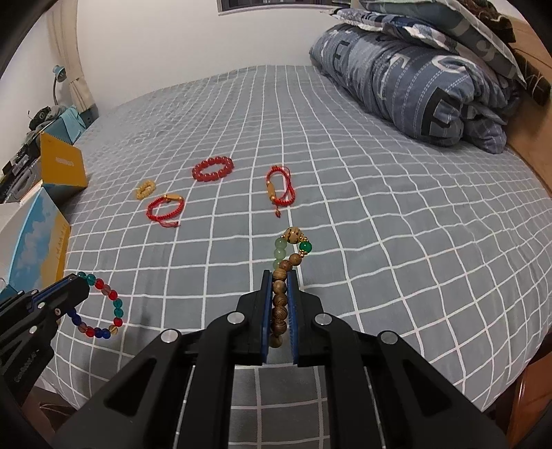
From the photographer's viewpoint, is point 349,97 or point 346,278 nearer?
point 346,278

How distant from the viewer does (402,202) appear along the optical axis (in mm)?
255

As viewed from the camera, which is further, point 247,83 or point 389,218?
point 247,83

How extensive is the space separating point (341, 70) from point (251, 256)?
2.357ft

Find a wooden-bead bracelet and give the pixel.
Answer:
(281, 297)

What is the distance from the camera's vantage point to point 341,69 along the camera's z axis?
0.580 meters

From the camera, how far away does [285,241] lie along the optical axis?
13.7 centimetres

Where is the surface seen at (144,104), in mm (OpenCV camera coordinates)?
(-719, -627, 803)

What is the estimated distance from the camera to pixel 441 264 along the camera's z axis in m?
0.187

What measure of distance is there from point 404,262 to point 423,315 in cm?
6.3

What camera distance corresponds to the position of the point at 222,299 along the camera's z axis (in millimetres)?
193

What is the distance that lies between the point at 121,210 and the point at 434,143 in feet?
2.186

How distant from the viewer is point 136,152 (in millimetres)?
482

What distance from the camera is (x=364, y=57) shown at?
0.438m

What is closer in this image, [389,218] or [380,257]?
[380,257]

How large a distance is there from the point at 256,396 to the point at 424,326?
0.159 m

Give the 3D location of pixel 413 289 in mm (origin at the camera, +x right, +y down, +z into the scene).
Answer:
(131, 65, 176)

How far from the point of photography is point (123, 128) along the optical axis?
2.265 ft
